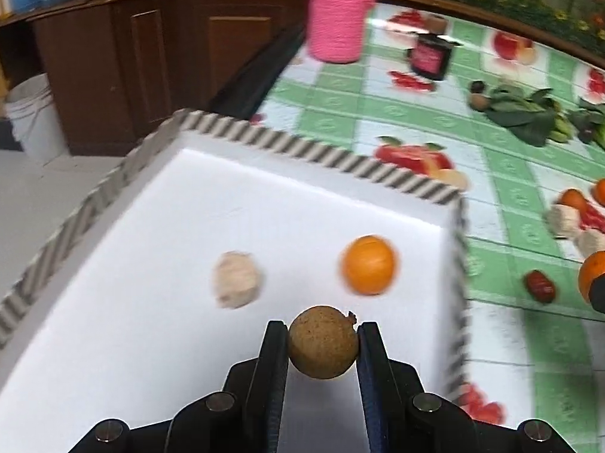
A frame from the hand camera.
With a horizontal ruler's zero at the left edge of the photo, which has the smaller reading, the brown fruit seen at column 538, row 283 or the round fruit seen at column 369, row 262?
The round fruit.

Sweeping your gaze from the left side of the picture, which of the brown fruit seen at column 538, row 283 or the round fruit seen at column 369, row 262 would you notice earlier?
The round fruit.

